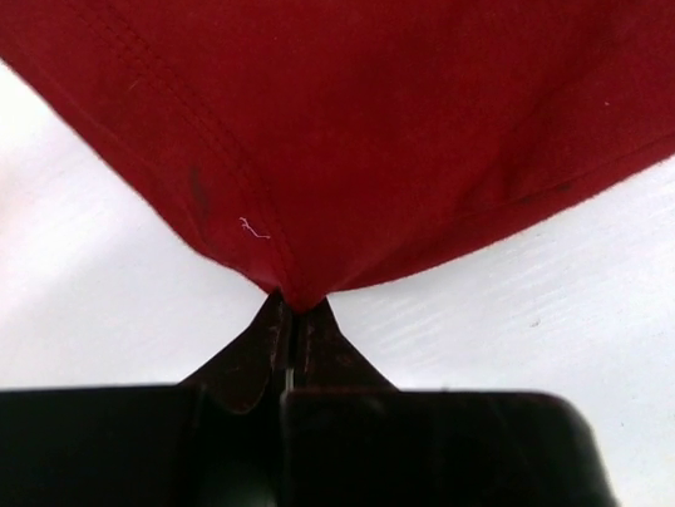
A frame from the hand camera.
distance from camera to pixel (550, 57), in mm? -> Somewhere near 112 mm.
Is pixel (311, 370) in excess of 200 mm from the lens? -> nope
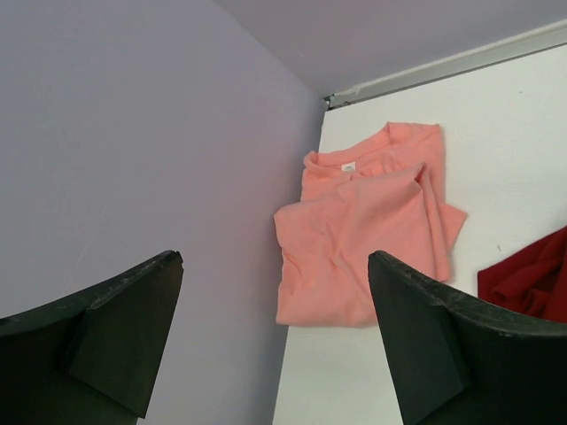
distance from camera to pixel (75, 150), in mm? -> Somewhere near 354 mm.
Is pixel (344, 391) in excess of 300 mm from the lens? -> yep
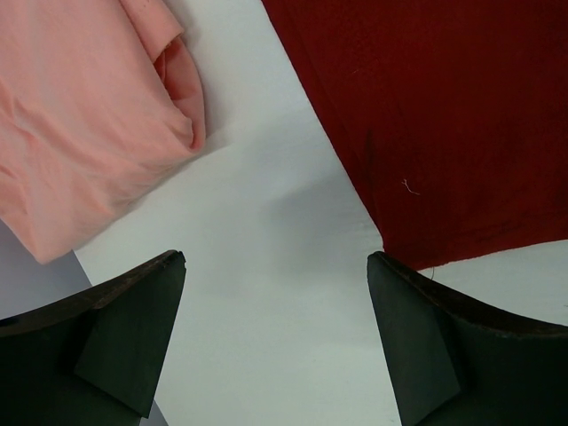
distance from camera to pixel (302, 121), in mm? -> Somewhere near 170 mm.
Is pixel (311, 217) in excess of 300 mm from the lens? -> nope
